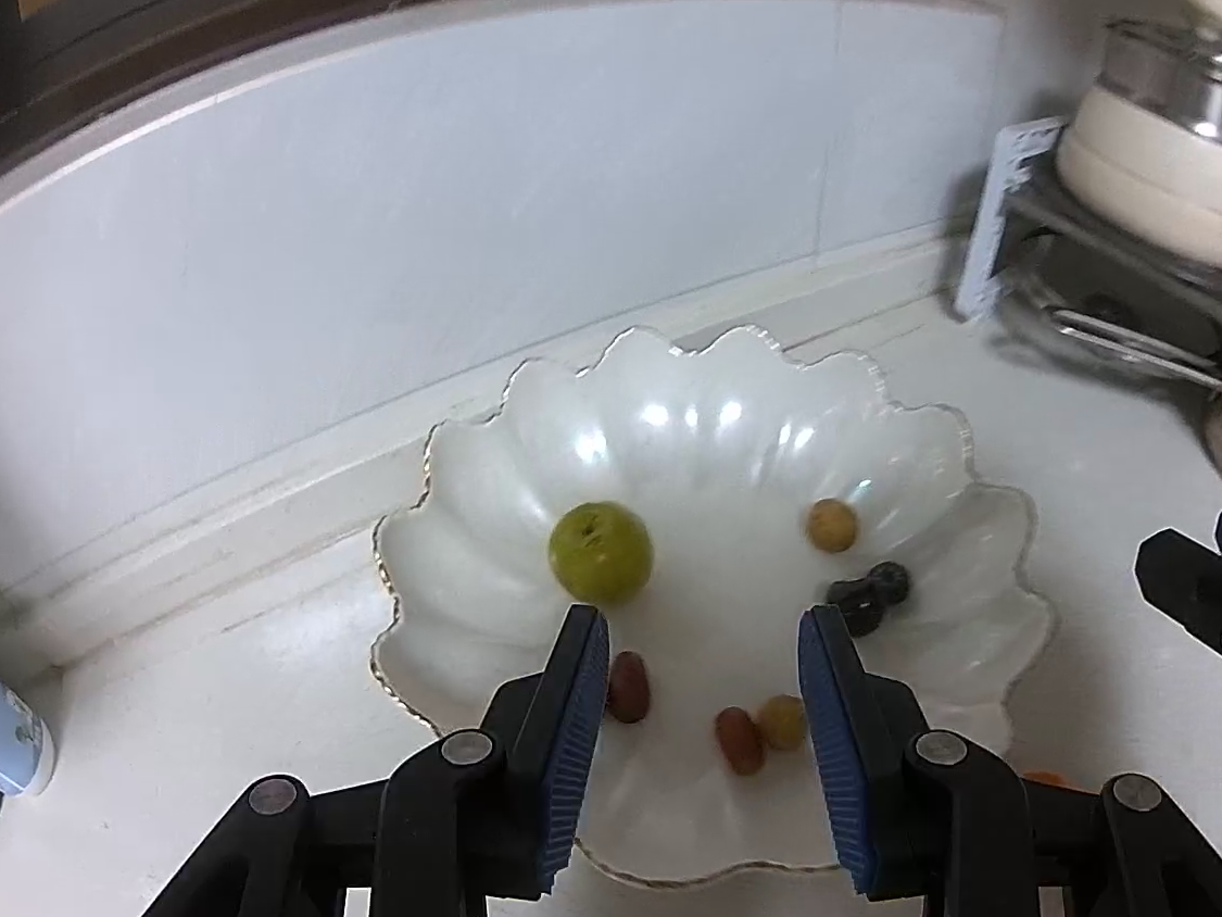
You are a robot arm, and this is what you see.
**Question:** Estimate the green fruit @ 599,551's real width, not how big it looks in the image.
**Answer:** around 4.7cm

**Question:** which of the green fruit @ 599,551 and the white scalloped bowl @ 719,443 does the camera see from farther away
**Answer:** the white scalloped bowl

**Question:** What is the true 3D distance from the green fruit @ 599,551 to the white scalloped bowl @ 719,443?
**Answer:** around 11.2cm

